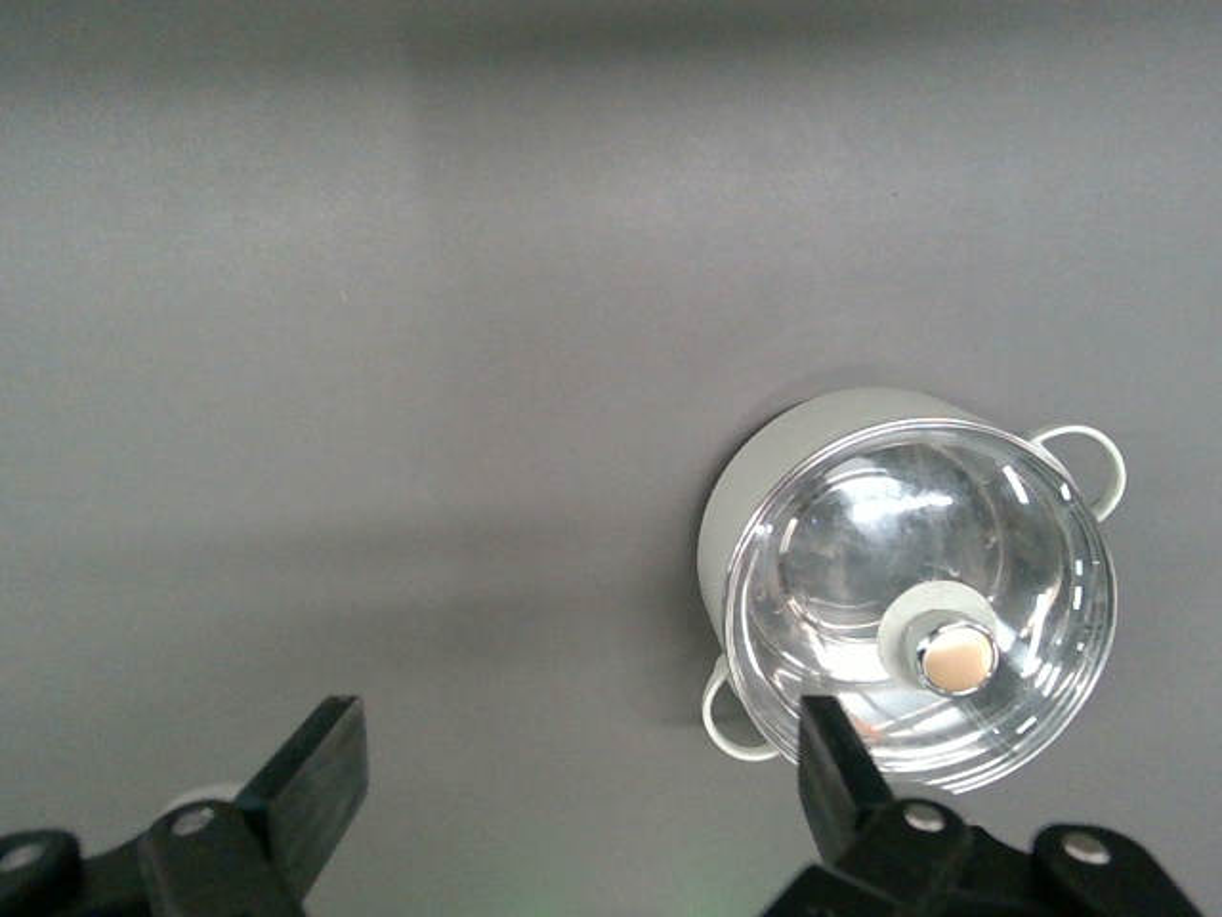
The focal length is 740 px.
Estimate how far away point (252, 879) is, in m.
0.091
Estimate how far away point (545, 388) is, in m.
0.555
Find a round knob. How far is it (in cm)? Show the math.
Pixel: (957, 658)
Edge pixels: (917, 658), (997, 658)
Size in the image = 997 − 917 = 80 px
True size ≈ 4.3 cm
Distance from the camera = focal length × true size / size in the image = 740 × 4.3 / 80 = 39.8 cm
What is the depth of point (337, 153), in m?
0.518
